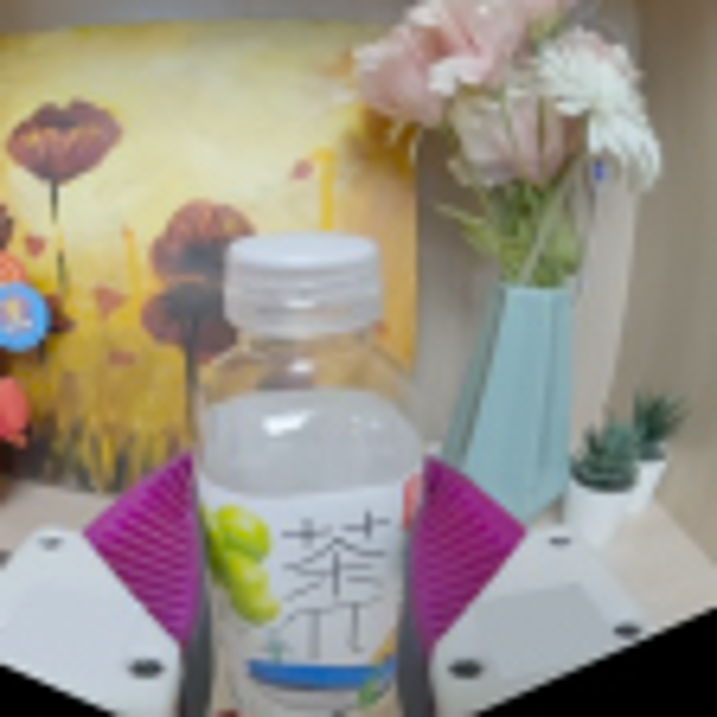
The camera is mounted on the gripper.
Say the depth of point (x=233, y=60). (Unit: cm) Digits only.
39.0
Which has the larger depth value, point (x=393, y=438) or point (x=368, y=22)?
point (x=368, y=22)
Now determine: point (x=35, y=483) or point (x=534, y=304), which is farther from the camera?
point (x=35, y=483)
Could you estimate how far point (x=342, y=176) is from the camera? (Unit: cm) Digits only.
40.7
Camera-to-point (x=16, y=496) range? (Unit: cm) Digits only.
40.8
